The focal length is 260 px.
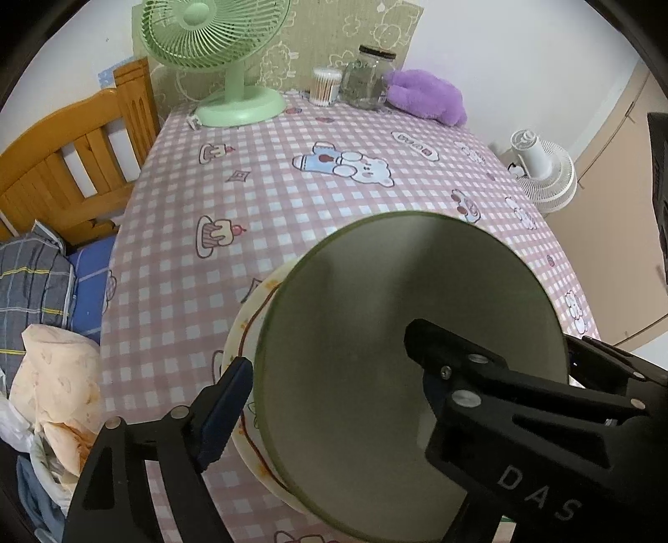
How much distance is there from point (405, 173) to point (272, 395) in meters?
0.345

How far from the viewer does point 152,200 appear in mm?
231

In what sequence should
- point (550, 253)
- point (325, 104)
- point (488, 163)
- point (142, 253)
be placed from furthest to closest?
1. point (488, 163)
2. point (325, 104)
3. point (550, 253)
4. point (142, 253)

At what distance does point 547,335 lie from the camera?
8.5cm

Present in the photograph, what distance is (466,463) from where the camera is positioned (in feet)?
0.147

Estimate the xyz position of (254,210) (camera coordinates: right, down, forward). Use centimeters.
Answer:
(-8.6, -8.4, 24.8)

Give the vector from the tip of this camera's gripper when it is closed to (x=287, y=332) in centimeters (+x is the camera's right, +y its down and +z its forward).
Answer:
(-1.5, -2.2, -5.1)

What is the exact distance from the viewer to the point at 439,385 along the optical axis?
7.9 centimetres

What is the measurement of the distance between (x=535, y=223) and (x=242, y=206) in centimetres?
49.0

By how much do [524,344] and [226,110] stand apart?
472 mm

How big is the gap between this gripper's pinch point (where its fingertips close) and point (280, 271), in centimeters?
7.6

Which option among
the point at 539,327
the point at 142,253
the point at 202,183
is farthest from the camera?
the point at 202,183

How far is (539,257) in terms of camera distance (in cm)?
31.9

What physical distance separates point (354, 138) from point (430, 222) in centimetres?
33.2

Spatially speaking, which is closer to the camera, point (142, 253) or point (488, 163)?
point (142, 253)

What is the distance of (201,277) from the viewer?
0.204 meters

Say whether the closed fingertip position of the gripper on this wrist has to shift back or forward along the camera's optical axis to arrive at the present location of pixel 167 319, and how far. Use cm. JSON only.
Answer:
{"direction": "forward", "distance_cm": 5.0}

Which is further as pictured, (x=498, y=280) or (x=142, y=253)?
(x=142, y=253)

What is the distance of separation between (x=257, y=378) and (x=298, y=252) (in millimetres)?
177

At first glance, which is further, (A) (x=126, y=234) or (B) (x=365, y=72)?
(B) (x=365, y=72)

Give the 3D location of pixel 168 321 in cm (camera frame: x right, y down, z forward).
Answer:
(-14.1, 2.5, 18.0)

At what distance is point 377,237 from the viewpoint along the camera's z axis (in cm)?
9.6

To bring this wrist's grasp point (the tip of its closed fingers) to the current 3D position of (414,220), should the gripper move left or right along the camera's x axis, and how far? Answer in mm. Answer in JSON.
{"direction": "right", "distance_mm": 32}

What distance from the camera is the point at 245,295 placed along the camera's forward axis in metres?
0.205

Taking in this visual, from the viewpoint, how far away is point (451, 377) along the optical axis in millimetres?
75

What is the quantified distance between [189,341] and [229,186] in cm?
17.8

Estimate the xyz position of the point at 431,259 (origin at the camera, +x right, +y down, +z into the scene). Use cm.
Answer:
(4.1, -1.4, 10.6)
